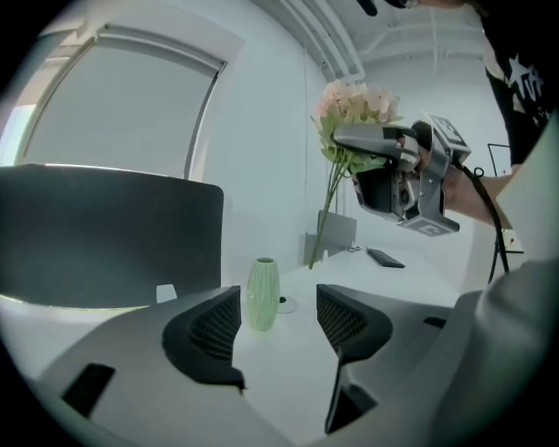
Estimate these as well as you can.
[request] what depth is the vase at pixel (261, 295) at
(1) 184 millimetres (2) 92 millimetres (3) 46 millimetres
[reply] (1)
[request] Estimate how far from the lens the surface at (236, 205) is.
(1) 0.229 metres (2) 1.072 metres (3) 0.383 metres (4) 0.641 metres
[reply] (3)
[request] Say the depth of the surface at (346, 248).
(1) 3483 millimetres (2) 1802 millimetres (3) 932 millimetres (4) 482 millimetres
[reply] (3)
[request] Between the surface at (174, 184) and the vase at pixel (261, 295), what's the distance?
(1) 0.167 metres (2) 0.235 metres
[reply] (2)
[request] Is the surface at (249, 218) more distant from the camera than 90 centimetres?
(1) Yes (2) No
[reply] (2)
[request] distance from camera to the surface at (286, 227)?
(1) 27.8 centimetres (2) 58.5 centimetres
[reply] (2)
